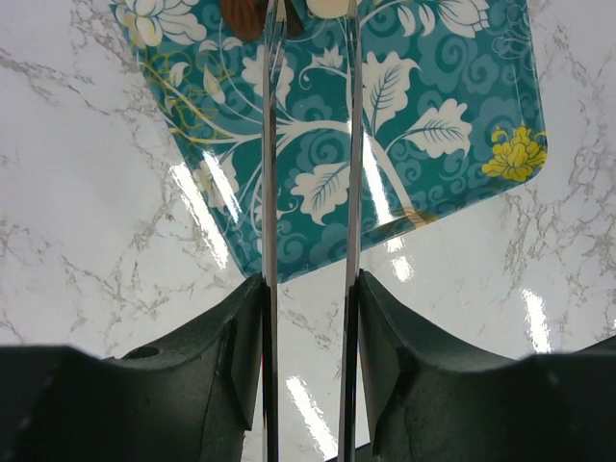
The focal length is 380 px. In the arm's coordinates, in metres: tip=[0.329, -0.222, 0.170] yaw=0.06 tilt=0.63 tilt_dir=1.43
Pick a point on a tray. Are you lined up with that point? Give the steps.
Tray: at (433, 96)
Spot straight below the gripper: (283, 206)
Error right in the image ≈ 0.116 m
Error up in the image ≈ 0.082 m
Image right, in the arm's axes = (cos(yaw), sin(yaw)) = (cos(0.06), sin(0.06)) = (0.998, 0.060)
Image up, in the arm's axes = (-sin(yaw), cos(yaw)) = (-0.060, 0.998)
Move = error right * image right + error up * image up = 0.116 * (0.998, 0.060) + 0.082 * (-0.060, 0.998) = (0.111, 0.089) m
Goal = tip + move = (0.329, -0.222) + (0.111, 0.089) = (0.440, -0.133) m
Distance to move = sqrt(0.111^2 + 0.089^2) = 0.142 m
Lined up (within 0.02 m)? 0.142 >= 0.02, so no
